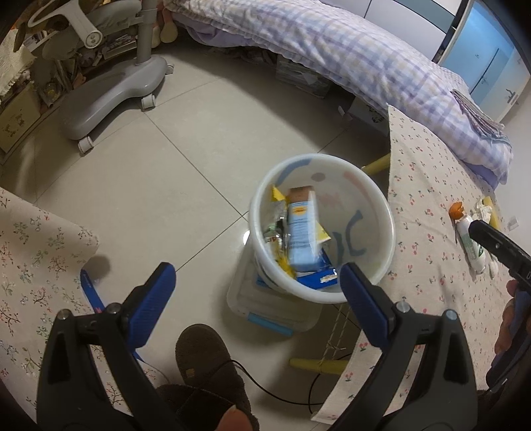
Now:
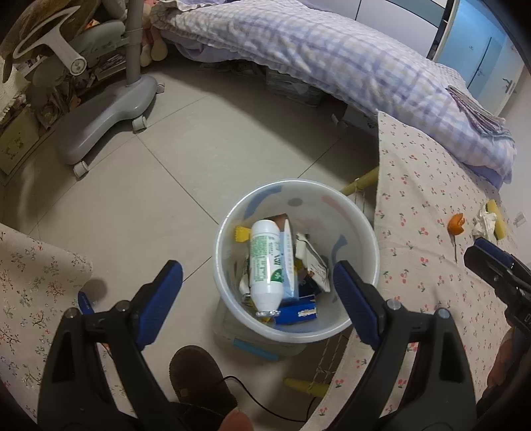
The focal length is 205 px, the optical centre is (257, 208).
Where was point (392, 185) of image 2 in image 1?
[402, 170]
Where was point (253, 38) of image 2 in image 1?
[269, 26]
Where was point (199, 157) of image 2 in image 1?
[210, 137]
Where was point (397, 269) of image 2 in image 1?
[409, 241]
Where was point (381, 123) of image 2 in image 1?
[391, 116]
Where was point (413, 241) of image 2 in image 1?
[421, 219]
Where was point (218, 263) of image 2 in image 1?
[256, 219]
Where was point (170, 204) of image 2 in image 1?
[179, 181]
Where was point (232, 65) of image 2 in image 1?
[242, 52]
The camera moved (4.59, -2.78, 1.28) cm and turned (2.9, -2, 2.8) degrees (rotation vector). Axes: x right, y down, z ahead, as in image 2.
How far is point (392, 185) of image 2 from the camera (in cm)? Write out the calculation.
Match in image 1: (402, 170)
Lens distortion: too large to triangulate
Depth by eye: about 25.4 cm
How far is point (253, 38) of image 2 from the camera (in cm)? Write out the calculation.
Match in image 1: (269, 26)
Lens distortion: too large to triangulate
Depth by eye: about 53.3 cm
